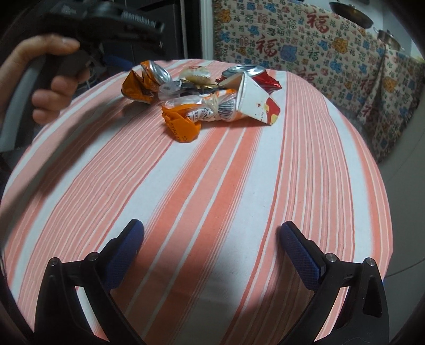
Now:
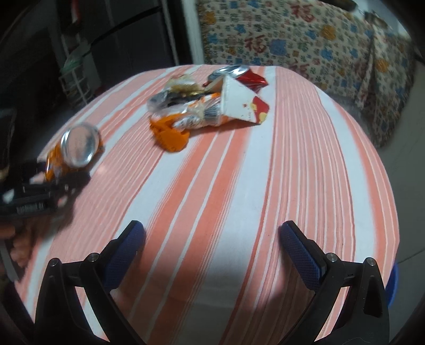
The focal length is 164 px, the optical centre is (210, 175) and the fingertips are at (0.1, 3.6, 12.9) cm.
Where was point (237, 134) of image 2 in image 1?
[248, 132]
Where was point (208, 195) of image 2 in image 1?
[217, 188]
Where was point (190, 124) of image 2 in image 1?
[203, 116]
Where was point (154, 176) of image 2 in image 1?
[162, 164]
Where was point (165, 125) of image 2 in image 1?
[178, 114]
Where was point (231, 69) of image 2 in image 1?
[247, 68]
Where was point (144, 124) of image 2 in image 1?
[154, 111]
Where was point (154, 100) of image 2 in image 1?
[167, 88]
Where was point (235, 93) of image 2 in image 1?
[251, 91]
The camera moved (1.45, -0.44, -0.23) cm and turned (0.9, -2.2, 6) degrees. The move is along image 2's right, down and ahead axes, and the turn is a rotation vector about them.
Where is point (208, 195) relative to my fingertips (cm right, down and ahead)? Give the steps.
In image 1: (217, 188)
Lens distortion: small
Without the rotation = (217, 188) rotated by (-0.9, 2.2, -6) degrees = (225, 189)
Parallax in x = 225 - 208 = 17 px
Pixels from centre = 225 - 210 = 15 px
Depth = (focal length * move right - pixels from centre * move ahead) / parallax = (164 * 1.45 - 15 * (-0.23)) / 17 = (237.8 - (-3.45)) / 17 = 241.25 / 17 = 14.2 cm
Right of the camera = (x - centre x) * depth / focal length = (208 - 210) * 14.2 / 164 = -0.2 cm
Down from the camera = (y - centre y) * depth / focal length = (195 - 175) * 14.2 / 164 = 1.7 cm
From the fingertips = (right, down, depth) - fingertips = (-0.2, 1.7, 14.2) - (0.1, 3.6, 12.9) = (-0.3, -1.9, 1.3) cm
If I closed now, would that point be between the fingertips? no
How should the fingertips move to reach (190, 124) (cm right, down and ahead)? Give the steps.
In image 1: (203, 116)
Lens distortion: too large to triangulate
Estimated depth: about 16.5 cm
Right of the camera: about -2.2 cm
Down from the camera: about -5.3 cm
From the fingertips = (right, down, depth) - fingertips = (-2.2, -5.3, 16.5) - (0.1, 3.6, 12.9) = (-2.3, -8.9, 3.6) cm
If I closed now, would that point be between the fingertips? no
